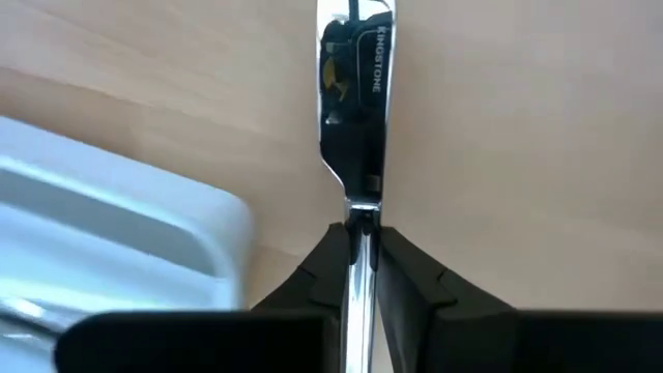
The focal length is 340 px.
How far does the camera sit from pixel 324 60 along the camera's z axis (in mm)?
82

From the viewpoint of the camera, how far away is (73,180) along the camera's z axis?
0.144 m

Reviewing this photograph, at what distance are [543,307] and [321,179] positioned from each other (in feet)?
0.343

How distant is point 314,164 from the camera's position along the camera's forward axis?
13.2 centimetres

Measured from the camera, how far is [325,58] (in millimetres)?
82

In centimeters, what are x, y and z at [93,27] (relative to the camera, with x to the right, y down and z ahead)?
(-9.0, -6.1, 12.8)

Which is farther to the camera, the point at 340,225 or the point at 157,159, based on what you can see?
the point at 157,159

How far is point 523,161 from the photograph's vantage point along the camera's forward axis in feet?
0.397

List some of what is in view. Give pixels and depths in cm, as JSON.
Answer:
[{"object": "blade", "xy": [352, 93], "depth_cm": 8.3}]

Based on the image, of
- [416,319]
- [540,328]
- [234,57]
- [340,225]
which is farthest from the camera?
[234,57]

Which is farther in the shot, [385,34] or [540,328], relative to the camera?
[385,34]

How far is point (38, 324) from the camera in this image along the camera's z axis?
15.8 centimetres

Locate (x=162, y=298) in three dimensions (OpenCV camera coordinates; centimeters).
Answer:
(-7.2, 4.8, 14.5)

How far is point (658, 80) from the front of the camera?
10.8cm

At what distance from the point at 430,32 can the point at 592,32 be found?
0.050 metres

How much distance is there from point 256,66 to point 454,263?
109 mm

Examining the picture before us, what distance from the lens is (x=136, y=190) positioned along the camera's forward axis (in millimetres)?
141

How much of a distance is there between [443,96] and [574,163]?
2.06 inches
